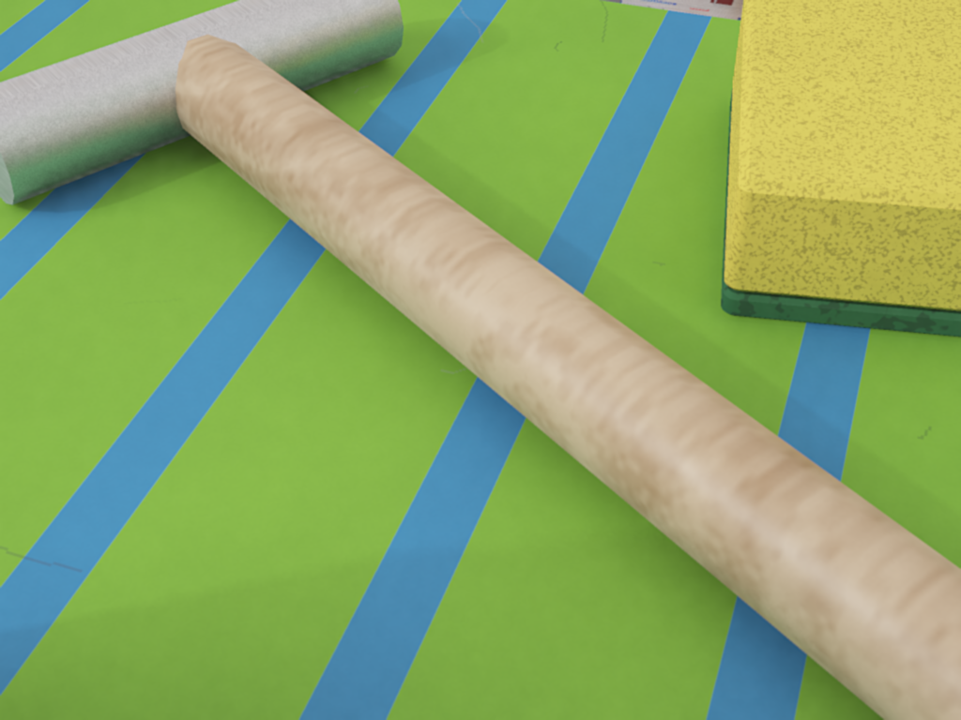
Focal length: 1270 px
How far into the scene is point column 419, row 170, counting from the camera, in centimetres? Just the number. 31
i need the depth for point column 192, row 41
Give it in centimetres. Just the number. 31
Tell me the depth offset from point column 13, row 643 to point column 57, row 191. Give it in centimetres. Just the number. 10
How far is point column 528, row 384 away from point column 13, row 643, in centimetres? Just the number. 10
Could you estimate how far point column 528, row 384 is from the camera, in centimetres? Just the number. 23
